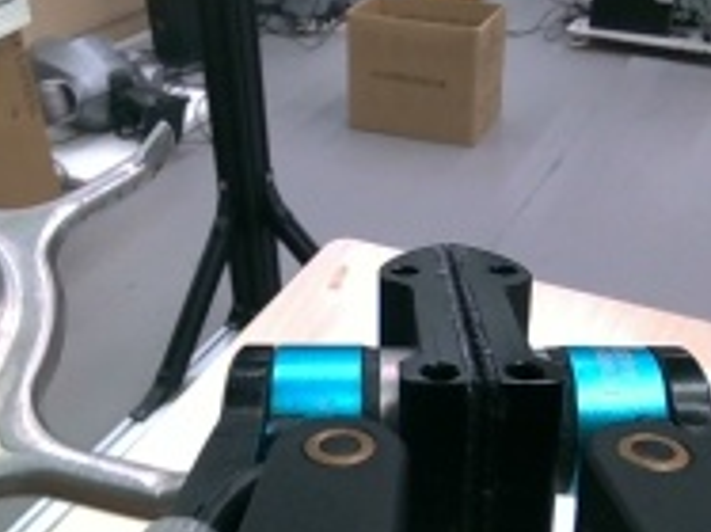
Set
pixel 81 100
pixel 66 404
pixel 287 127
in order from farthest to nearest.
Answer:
pixel 287 127 → pixel 81 100 → pixel 66 404

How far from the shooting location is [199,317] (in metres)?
1.596

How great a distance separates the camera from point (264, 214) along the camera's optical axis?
63.04 inches

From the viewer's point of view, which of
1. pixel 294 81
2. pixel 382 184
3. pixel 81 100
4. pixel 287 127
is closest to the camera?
pixel 382 184

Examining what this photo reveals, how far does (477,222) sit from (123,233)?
0.909 meters

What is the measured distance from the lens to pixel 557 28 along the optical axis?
11.063ft

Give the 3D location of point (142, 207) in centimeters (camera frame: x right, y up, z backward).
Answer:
(-57.9, 16.0, -226.8)

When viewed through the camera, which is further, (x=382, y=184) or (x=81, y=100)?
(x=81, y=100)

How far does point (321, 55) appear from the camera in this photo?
125.63 inches

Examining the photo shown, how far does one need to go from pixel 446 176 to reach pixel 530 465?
2264mm

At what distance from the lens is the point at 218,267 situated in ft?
5.290

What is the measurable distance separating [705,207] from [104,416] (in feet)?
5.145

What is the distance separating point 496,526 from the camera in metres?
0.089

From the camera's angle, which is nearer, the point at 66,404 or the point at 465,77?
the point at 66,404

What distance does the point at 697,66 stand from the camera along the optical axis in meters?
3.001

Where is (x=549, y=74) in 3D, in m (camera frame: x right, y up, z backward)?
(0.697, 0.688, -2.963)

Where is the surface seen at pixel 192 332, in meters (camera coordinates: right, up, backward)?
(-0.312, -0.128, -1.588)

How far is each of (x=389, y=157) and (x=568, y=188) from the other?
528mm

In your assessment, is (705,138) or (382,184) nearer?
(382,184)

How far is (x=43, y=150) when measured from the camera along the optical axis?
2.074 metres

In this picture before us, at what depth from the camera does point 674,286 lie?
1847 mm

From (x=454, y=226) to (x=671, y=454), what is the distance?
2041 millimetres

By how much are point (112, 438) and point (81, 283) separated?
0.553 metres
